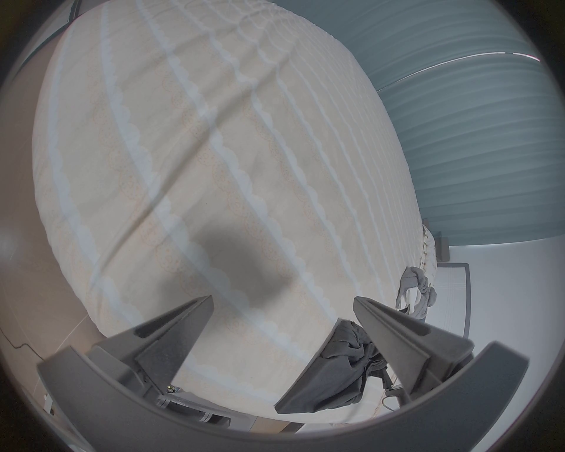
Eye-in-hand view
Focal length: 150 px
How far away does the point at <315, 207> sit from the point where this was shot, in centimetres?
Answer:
That's 21 cm.
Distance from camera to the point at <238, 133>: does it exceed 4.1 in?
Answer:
yep
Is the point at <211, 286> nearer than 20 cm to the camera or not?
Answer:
yep
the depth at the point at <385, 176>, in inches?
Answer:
It's about 17 in away.
